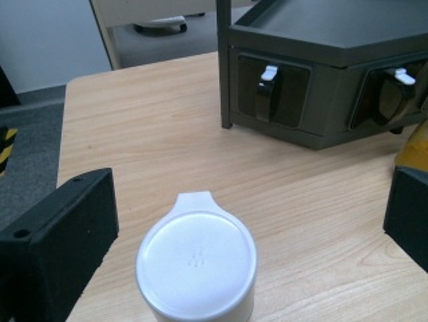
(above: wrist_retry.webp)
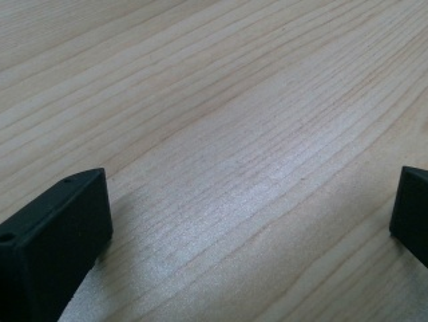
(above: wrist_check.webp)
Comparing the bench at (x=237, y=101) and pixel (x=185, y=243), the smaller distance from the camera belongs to pixel (x=185, y=243).
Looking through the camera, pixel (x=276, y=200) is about 11 centimeters away.
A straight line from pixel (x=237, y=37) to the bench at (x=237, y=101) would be 4 centimeters long.
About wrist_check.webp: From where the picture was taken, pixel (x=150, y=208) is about 11 centimeters away.
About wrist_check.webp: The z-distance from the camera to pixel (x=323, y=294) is 10 centimeters.
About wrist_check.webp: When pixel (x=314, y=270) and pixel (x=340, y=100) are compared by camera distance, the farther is pixel (x=340, y=100).
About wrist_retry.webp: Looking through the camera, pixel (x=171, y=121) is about 39 centimeters away.
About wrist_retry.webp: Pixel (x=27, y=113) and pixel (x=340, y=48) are 172 centimeters apart.
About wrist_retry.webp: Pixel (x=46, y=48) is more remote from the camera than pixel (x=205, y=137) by 112 centimeters.
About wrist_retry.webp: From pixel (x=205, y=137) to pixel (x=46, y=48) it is 151 centimeters.
